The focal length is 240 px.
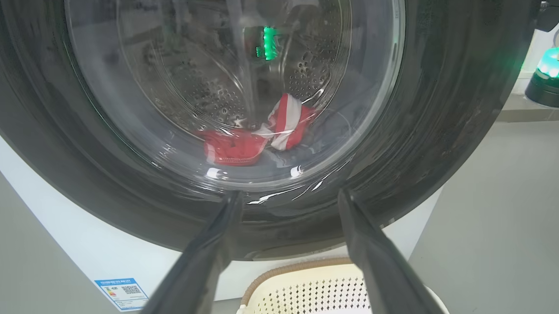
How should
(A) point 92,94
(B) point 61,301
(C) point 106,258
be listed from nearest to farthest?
(A) point 92,94
(C) point 106,258
(B) point 61,301

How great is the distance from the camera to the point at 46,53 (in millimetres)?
233

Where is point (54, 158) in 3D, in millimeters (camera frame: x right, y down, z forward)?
(-240, 2, 257)

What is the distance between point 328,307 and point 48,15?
1.940 ft

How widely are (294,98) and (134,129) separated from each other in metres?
0.22

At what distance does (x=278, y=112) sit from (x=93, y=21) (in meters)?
0.24

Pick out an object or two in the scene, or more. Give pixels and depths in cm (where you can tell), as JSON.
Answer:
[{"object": "door", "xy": [466, 109]}, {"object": "perforated drum", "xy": [315, 69]}, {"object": "clothes", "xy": [234, 145], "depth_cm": 37.8}, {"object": "basket", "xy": [295, 290], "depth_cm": 43.4}]

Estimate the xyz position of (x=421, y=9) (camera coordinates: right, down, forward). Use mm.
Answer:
(134, -140, 224)

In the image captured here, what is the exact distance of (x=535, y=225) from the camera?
0.67 meters

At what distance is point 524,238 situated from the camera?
0.63 m

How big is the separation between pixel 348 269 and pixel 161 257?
32.7cm

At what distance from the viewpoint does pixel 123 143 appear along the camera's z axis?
30.1cm

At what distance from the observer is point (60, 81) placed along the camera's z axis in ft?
0.82

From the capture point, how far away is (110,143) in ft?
0.95

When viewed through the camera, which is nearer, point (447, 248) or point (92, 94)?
point (92, 94)

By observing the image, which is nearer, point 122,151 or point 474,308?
point 122,151

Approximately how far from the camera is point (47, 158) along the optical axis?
0.826ft

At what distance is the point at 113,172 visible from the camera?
0.961ft
